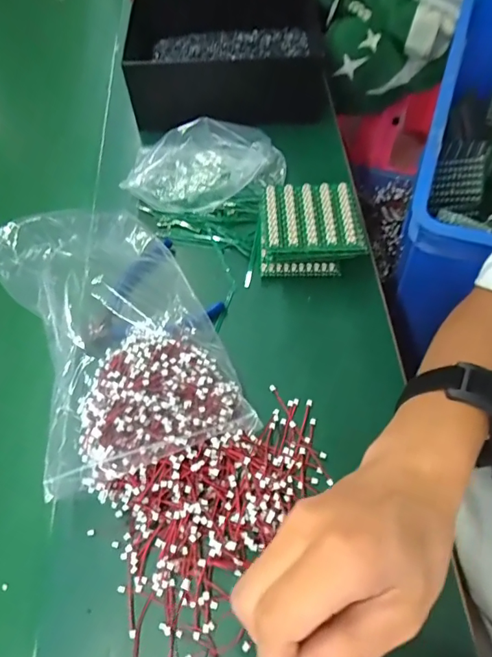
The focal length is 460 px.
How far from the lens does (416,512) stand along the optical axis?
0.711ft

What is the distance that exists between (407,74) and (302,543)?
112.4 cm

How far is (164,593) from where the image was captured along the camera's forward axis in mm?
332

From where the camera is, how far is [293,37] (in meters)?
0.64

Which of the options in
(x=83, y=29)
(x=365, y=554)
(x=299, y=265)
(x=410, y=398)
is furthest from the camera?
(x=83, y=29)

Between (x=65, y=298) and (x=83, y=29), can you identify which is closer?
(x=65, y=298)

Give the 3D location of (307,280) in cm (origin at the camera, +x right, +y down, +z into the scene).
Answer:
(6.1, -4.8, 46.3)

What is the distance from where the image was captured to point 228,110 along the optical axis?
589mm

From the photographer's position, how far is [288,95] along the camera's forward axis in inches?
22.02

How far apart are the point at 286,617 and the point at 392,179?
1.09 meters

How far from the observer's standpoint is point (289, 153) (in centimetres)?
64.5

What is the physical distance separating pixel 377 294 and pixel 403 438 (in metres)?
0.23

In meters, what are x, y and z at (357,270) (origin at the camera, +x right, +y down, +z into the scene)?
(0.111, -0.058, 0.461)

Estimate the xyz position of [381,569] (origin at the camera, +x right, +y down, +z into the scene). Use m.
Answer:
(0.056, 0.099, 0.192)

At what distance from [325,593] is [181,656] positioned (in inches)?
7.24

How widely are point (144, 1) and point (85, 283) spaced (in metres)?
0.48

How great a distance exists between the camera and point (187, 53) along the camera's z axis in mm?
616

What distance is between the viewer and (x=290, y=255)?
441mm

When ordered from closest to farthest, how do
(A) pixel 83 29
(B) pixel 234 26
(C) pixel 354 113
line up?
(B) pixel 234 26 < (A) pixel 83 29 < (C) pixel 354 113

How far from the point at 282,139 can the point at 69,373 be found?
43.4cm

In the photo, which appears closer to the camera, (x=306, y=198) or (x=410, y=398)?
(x=410, y=398)

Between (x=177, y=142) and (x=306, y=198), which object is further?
(x=177, y=142)

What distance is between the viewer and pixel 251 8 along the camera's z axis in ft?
2.13
